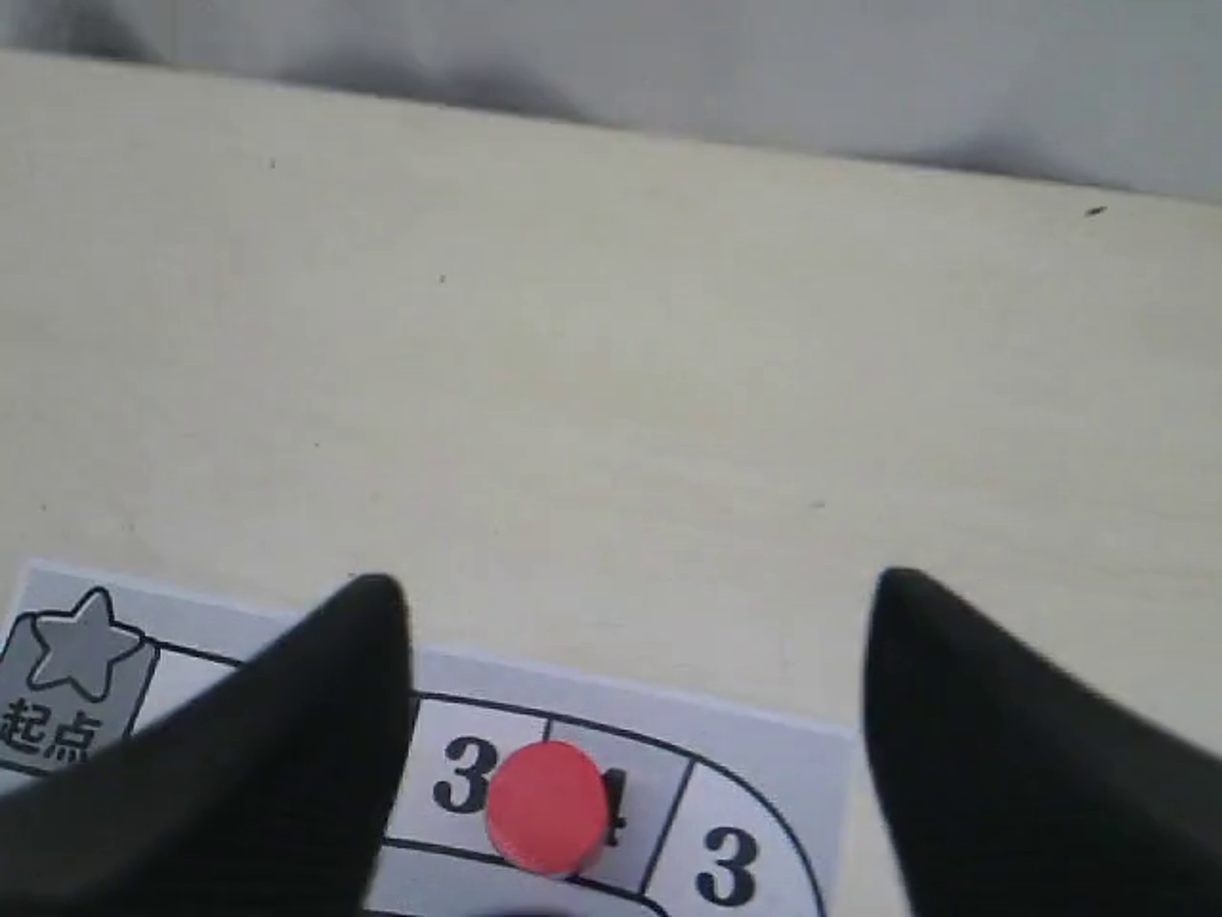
Query: Would you mind estimating how wide the red disc @ (548, 809) is? Roughly is fine.
Result: 33 millimeters
Query: What distance is the red disc @ (548, 809) from the camera at? Roughly is fine.
Result: 255 millimeters
